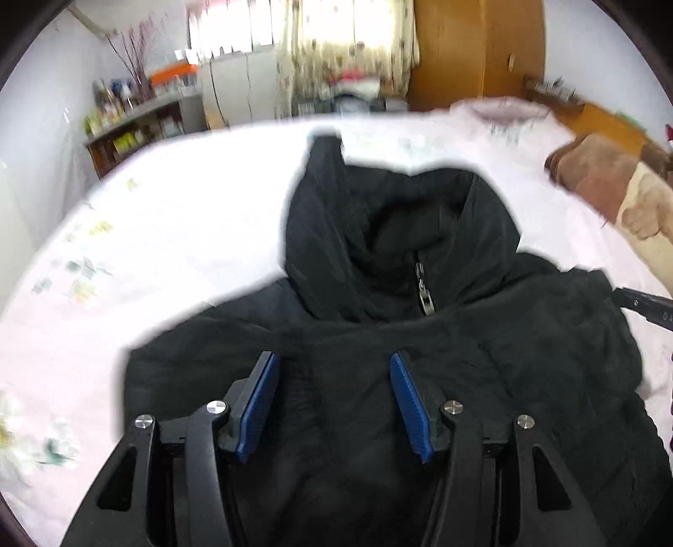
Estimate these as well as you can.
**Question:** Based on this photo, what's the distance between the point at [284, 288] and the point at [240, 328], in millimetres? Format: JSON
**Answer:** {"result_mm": 72}

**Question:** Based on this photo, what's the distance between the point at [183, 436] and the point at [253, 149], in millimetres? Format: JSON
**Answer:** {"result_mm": 638}

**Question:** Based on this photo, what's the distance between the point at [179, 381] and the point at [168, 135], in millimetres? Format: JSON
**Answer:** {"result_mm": 1522}

